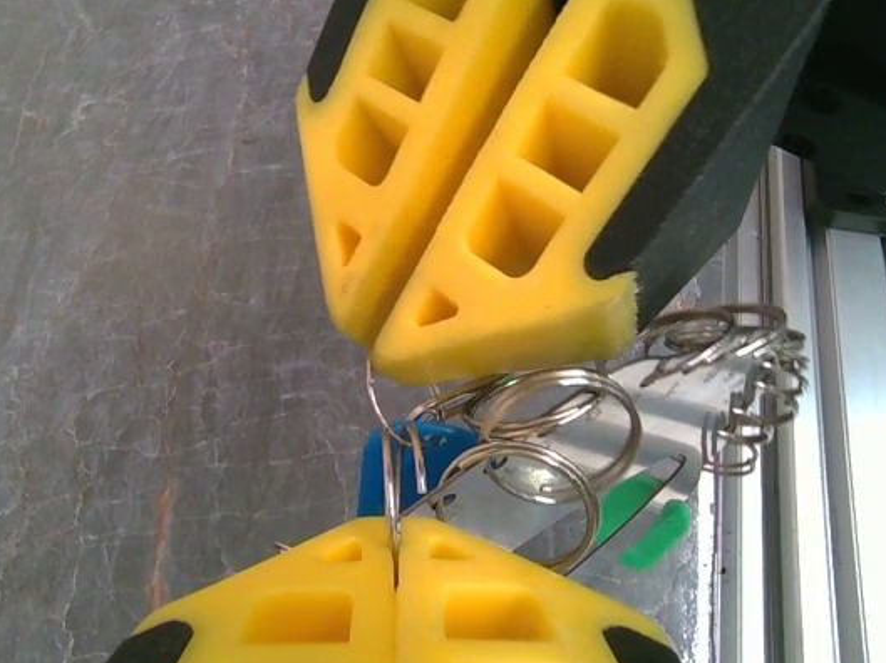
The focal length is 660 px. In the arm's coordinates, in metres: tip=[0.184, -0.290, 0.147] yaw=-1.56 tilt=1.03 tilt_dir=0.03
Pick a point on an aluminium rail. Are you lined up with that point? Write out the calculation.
Aluminium rail: at (863, 407)
Spot straight below the gripper: (416, 655)
Gap right in the image ≈ 0.167 m
Gap up in the image ≈ 0.080 m
Image right, in the arm's axes = (cos(yaw), sin(yaw)) = (cos(-1.56), sin(-1.56)) = (0.011, -1.000)
Image up, in the arm's axes = (-sin(yaw), cos(yaw)) = (1.000, 0.011)
Move = gap right · image right + gap up · image up = 0.167 · (0.011, -1.000) + 0.080 · (1.000, 0.011) = (0.082, -0.166) m
New position = tip + move = (0.184, -0.290) + (0.082, -0.166) = (0.266, -0.456) m
Length of the move = √(0.082² + (-0.166)²) = 0.185 m
Lined up (within 0.02 m)? 0.185 ≥ 0.02, so no
